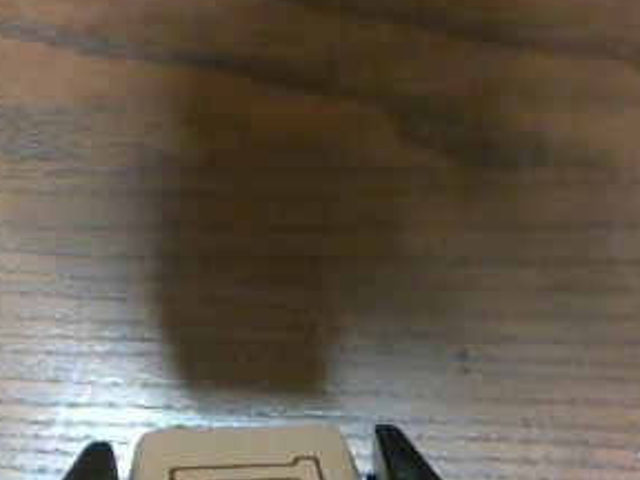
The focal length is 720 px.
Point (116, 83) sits 13.1 cm from the camera.
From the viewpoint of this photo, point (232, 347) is 13.5 cm away.
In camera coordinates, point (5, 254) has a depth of 13.1 cm.
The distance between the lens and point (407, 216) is 13.6 cm.
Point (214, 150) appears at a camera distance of 13.3 cm.
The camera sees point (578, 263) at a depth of 13.8 cm.
